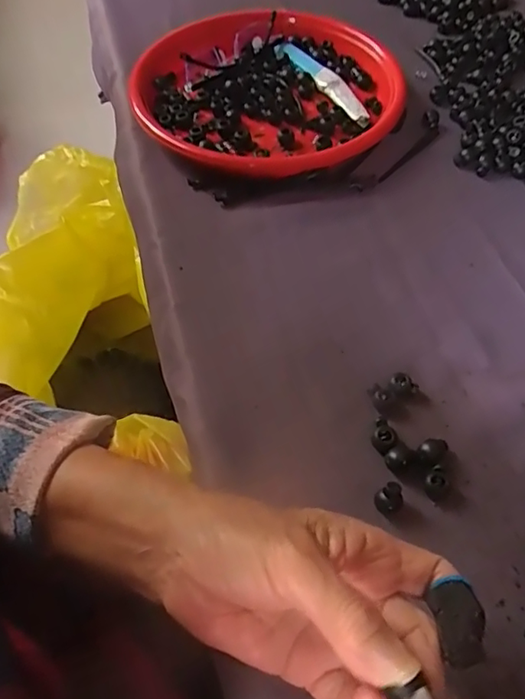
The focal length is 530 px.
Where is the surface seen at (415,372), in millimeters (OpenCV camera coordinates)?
(103, 16, 360)

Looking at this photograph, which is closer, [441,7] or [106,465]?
[106,465]

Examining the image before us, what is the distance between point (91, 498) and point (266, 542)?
0.096 m

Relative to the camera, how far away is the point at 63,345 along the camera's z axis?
1.993 feet

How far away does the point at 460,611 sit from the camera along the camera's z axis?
21.7 cm

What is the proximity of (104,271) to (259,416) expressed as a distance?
1.162 ft

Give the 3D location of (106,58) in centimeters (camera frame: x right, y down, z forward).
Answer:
(-20.3, -38.0, 69.8)

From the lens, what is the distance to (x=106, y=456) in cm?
27.4

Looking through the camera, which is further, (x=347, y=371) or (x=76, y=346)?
(x=76, y=346)

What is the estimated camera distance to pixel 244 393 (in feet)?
1.185

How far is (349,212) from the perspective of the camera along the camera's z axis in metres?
0.458

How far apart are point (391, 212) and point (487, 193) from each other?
0.298 feet

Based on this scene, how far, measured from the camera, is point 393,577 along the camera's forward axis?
0.232m

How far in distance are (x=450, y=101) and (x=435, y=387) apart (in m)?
0.344

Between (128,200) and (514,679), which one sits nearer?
(514,679)

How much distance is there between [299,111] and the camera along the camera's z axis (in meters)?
0.514

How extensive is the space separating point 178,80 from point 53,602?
1.671 feet

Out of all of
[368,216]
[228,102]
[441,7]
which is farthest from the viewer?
[441,7]

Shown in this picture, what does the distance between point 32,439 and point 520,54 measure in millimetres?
630

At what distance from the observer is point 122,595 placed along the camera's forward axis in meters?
0.304

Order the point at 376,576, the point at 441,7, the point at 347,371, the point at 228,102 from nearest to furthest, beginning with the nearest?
the point at 376,576 → the point at 347,371 → the point at 228,102 → the point at 441,7

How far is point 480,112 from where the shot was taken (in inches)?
20.58

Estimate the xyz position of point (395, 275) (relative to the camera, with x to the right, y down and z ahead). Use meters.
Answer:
(0.105, -0.058, 0.421)
